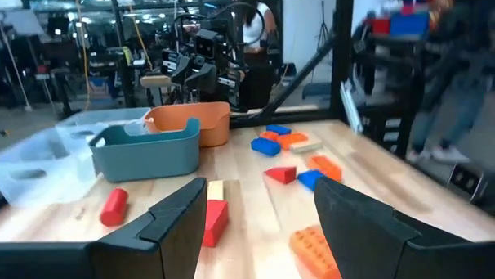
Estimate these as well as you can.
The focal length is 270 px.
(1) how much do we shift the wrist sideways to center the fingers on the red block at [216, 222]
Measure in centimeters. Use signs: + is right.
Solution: -3.7
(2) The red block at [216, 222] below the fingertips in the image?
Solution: yes
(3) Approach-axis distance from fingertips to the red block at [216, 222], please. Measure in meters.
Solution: 0.186
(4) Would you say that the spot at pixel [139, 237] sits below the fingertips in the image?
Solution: yes
